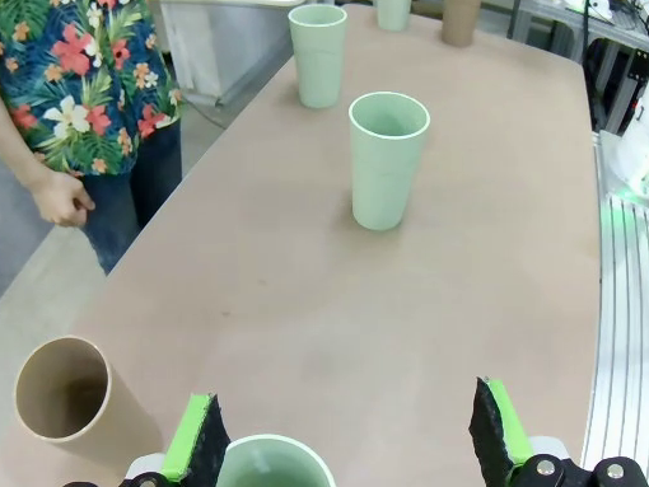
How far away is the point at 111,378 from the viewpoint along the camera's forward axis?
0.291 metres

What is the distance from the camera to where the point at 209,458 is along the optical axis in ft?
0.371

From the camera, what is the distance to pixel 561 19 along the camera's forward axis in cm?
164.0

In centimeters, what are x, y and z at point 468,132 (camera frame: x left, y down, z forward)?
(-24.1, -18.5, 73.1)

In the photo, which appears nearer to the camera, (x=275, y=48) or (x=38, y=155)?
(x=38, y=155)

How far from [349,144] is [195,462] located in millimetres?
641

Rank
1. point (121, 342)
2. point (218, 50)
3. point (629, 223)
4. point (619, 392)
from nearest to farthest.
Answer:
point (121, 342)
point (619, 392)
point (629, 223)
point (218, 50)

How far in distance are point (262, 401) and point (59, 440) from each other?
0.741ft

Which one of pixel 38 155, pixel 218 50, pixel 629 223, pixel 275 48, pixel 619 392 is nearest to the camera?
pixel 619 392

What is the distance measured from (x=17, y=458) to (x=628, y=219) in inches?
42.95

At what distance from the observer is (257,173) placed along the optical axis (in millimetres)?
662

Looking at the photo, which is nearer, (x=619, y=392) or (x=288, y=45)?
(x=619, y=392)

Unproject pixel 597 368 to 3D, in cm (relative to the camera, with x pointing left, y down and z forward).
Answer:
(-42.9, 18.9, 61.7)

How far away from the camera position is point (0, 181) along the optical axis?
199.4 centimetres

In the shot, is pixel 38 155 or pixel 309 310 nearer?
pixel 309 310

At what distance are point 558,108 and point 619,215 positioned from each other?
25.2 centimetres

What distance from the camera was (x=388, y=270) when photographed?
0.556m

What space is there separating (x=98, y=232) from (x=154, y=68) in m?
0.344

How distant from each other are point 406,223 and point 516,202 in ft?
0.575

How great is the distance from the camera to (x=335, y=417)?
0.441 meters

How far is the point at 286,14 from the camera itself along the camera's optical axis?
2.507 metres

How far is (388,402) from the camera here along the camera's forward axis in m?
0.452

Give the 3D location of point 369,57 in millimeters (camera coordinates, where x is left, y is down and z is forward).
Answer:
(-94, -377, 885)
